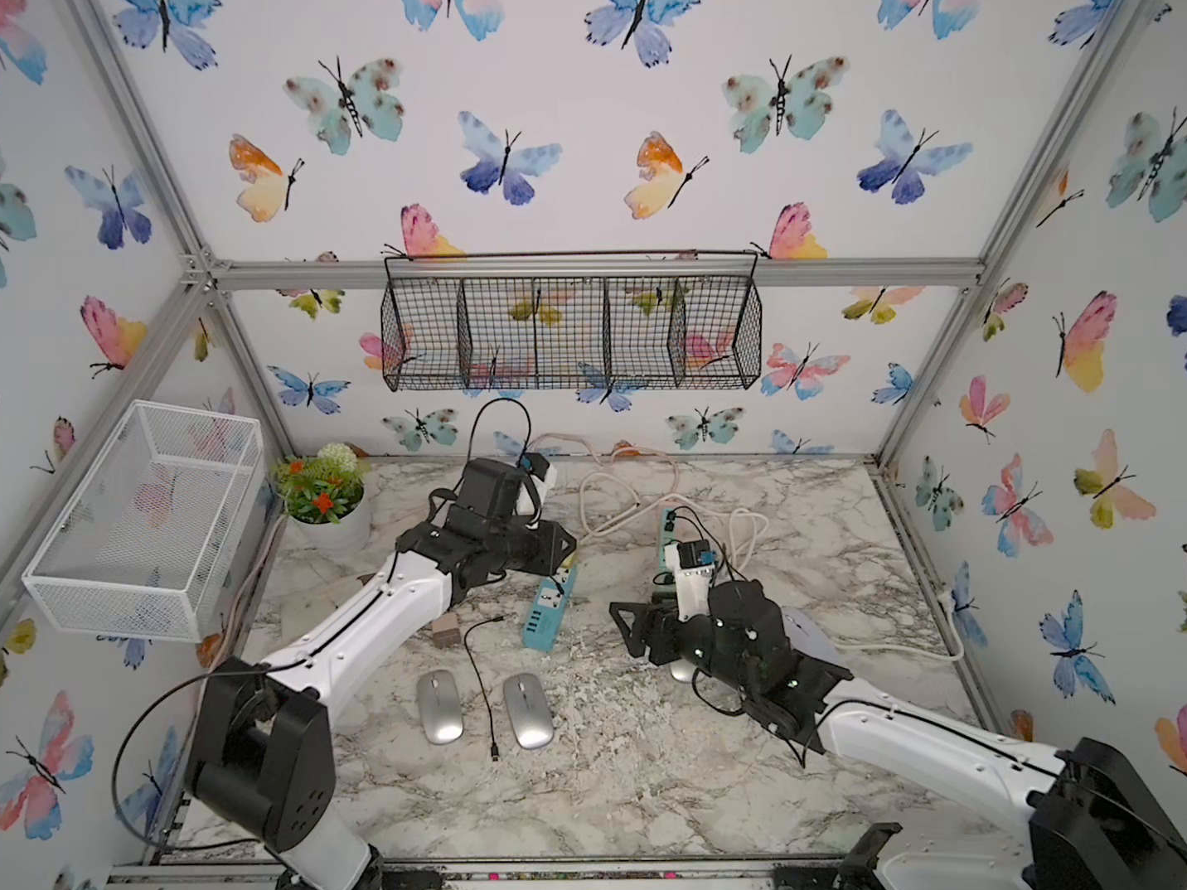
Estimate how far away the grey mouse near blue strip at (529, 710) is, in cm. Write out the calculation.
Edge pixels: (520, 672), (538, 749)
True size ≈ 11.1 cm
Apparent size = √((538 − 520)² + (749 − 672)²) = 79 px
Focal length ≈ 620 px
Distance from the camera = focal length × true size / apparent size = 620 × 11.1 / 79 = 87.1 cm
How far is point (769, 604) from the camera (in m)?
0.619
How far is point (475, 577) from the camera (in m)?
0.632
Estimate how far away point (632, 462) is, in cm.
124.8
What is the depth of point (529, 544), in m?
0.742
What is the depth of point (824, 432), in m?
1.234
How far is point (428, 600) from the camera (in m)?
0.572
